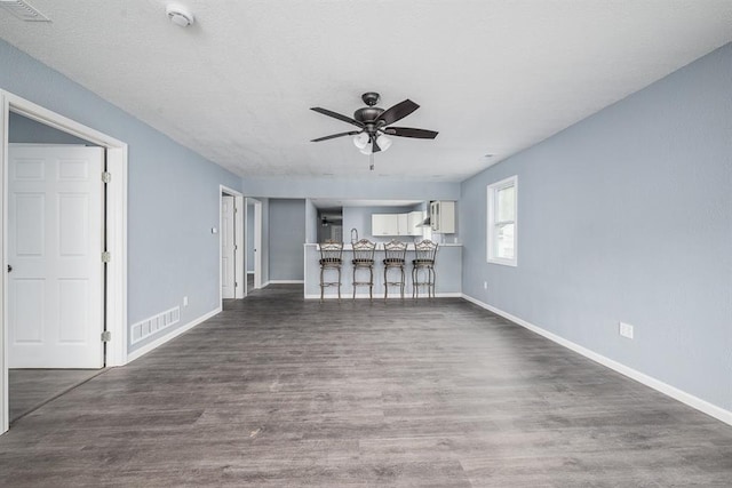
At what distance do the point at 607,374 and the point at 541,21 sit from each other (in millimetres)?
2773

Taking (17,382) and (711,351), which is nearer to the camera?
(711,351)

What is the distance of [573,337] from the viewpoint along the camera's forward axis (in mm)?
3377

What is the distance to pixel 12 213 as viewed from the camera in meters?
2.72

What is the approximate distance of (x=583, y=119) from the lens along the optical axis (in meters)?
3.22

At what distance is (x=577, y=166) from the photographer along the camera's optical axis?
3355 millimetres

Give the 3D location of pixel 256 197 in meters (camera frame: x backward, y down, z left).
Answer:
(-6.48, -0.95, 2.20)

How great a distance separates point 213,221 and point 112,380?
2.70 metres

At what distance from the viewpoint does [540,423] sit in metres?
2.01

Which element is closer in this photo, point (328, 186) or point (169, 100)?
point (169, 100)

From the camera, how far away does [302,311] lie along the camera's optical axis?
520cm

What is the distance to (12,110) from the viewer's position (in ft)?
6.60

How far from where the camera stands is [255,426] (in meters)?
1.97

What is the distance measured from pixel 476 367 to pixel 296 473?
1876mm

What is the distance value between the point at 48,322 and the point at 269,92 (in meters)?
2.77

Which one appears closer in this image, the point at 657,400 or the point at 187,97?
the point at 657,400

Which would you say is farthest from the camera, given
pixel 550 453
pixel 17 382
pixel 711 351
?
pixel 17 382

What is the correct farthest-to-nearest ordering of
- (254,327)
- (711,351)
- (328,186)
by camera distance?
(328,186)
(254,327)
(711,351)

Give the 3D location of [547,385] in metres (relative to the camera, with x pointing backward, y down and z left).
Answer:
(-2.54, 1.12, -1.43)

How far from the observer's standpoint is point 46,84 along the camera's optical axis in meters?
2.22

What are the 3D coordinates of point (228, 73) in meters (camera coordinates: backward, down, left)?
(-2.35, -1.24, 1.01)

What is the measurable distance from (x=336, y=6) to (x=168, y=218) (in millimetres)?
3084

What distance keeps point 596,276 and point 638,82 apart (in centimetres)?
167
